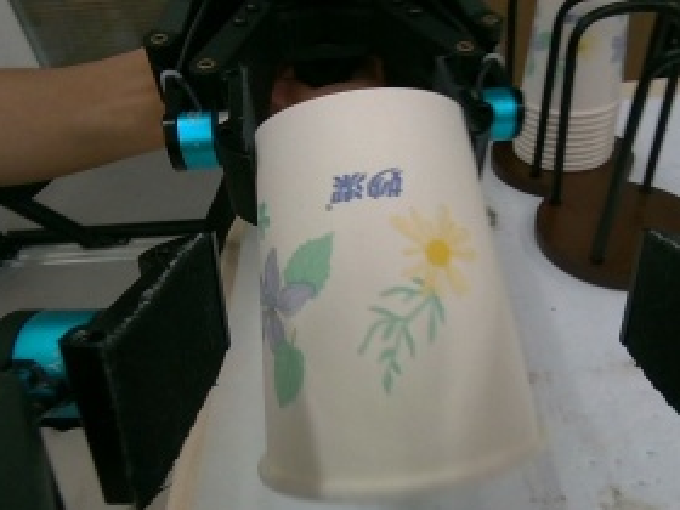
Does the paper cup near <399, 399> measure wider than 3 centimetres across?
Yes
The paper cup near <399, 399>: how long?
Around 8.3 centimetres
Quick one: depth of the paper cup near <399, 399>?
Around 10.1 centimetres
